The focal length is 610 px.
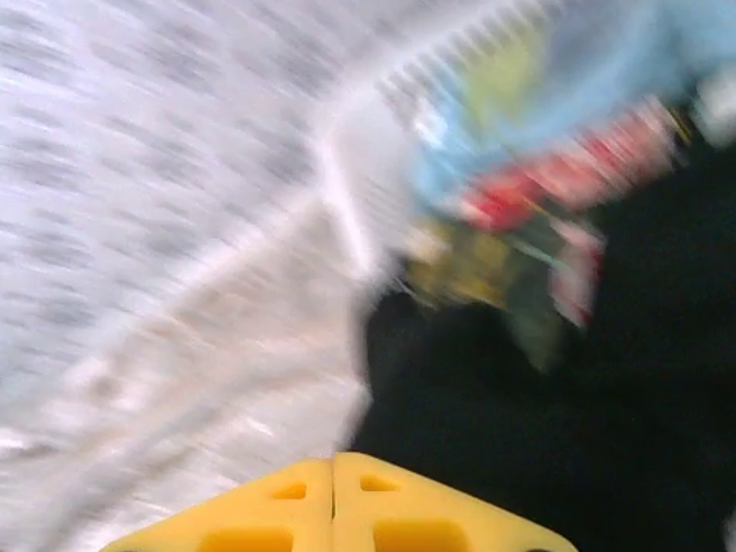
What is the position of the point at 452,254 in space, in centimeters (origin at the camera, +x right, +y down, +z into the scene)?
(4.5, -1.2, 33.5)

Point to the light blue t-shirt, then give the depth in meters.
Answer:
(697, 36), 0.309 meters

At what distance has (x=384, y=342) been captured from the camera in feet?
0.993

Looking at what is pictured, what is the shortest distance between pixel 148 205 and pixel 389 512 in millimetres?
412

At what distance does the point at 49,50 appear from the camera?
318 millimetres

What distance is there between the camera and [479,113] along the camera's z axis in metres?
0.360

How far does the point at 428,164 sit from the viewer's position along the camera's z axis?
0.367 metres

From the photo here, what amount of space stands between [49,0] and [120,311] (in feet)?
0.945

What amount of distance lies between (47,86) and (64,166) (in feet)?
0.205

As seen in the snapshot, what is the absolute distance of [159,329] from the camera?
1.646ft

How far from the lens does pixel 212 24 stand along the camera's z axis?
1.139ft

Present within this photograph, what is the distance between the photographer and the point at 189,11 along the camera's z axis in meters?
0.335

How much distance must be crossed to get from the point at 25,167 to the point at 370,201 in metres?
0.221

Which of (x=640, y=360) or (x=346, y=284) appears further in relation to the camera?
(x=346, y=284)

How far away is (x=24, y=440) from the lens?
0.517 metres

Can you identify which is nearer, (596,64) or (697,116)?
(697,116)

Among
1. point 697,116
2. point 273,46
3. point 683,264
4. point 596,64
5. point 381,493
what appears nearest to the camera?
point 381,493

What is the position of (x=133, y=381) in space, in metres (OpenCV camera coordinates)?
(-0.195, 0.087, 0.494)
